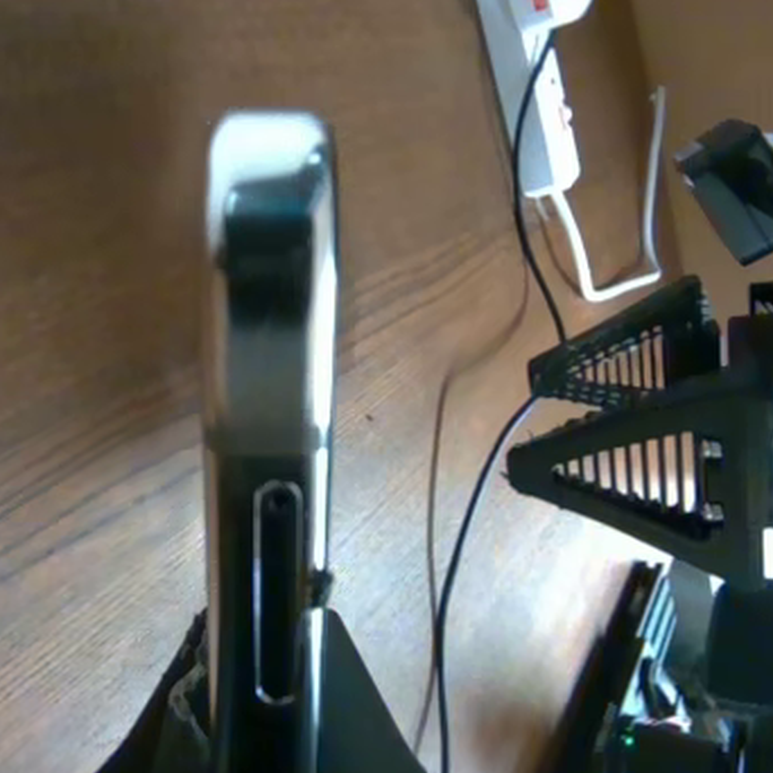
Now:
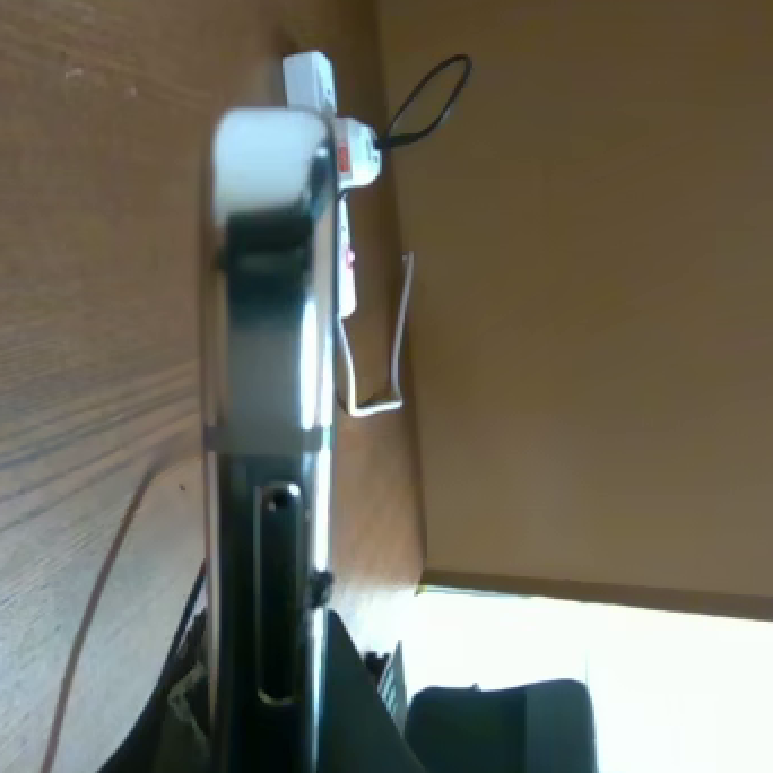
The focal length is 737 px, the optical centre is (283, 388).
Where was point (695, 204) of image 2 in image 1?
out of view
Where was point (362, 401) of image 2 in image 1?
[603, 281]
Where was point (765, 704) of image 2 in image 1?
out of view
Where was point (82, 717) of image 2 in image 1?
hidden
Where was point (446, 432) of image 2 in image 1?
[726, 299]
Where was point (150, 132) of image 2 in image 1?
[277, 24]
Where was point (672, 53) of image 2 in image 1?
out of view
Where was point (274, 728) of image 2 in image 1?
on the gripper
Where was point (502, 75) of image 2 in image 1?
out of view
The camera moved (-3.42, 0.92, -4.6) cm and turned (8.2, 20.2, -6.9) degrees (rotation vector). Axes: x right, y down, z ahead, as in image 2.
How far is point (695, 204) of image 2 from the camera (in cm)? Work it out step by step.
Match in image 1: out of view, so can't triangulate
Depth: about 80.0 cm
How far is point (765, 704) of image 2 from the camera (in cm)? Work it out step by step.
Match in image 1: out of view, so can't triangulate
Depth: about 197.4 cm
